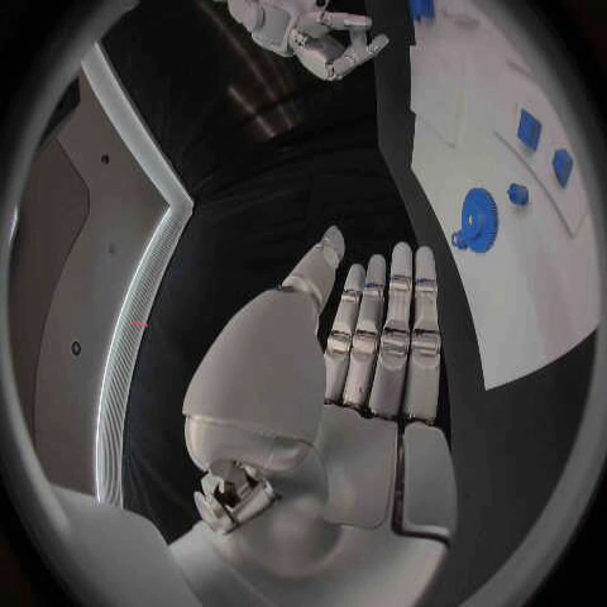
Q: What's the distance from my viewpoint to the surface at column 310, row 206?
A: 1.007 metres
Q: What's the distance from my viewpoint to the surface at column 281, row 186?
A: 1.181 metres
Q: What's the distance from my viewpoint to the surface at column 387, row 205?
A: 0.843 metres
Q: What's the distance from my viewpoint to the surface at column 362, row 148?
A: 1.083 metres
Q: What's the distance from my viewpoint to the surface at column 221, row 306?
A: 0.945 metres
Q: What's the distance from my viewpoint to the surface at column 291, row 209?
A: 1.049 metres
